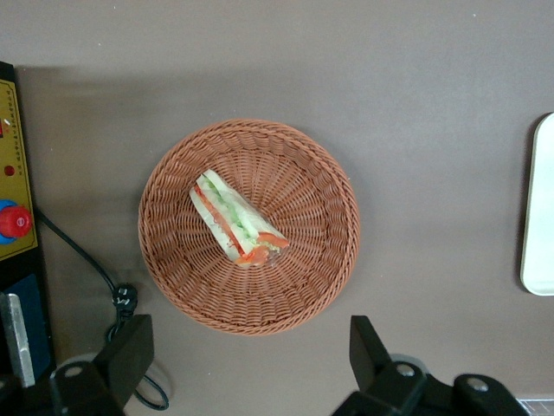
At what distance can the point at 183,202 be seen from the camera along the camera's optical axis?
47.8 centimetres

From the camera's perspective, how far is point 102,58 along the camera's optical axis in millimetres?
456

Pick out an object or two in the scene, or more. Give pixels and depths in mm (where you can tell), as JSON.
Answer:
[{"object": "cream tray", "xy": [538, 209], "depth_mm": 476}, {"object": "sandwich", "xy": [239, 221], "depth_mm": 389}, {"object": "black cable", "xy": [120, 298]}, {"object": "round reddish-brown basket", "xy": [172, 269], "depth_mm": 476}]

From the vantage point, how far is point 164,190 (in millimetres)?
449

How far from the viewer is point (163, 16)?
444 millimetres

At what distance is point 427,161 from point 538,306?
0.286 metres

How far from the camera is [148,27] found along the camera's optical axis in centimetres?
44.7

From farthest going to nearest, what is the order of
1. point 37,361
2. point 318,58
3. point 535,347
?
point 535,347 → point 37,361 → point 318,58

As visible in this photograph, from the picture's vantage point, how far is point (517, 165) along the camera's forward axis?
46.7cm

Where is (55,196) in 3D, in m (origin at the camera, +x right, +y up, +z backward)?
(-0.332, 0.024, -0.496)

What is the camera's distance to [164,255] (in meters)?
0.469

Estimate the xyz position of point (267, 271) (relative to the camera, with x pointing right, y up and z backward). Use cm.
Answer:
(-1.7, -8.7, -49.2)

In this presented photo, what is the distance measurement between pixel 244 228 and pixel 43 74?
1.196 ft

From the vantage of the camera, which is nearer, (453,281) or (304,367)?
(453,281)

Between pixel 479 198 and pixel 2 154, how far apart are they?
64.8cm

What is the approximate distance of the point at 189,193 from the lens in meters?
0.476

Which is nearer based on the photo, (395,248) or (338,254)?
(338,254)

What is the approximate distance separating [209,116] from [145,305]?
0.307 meters
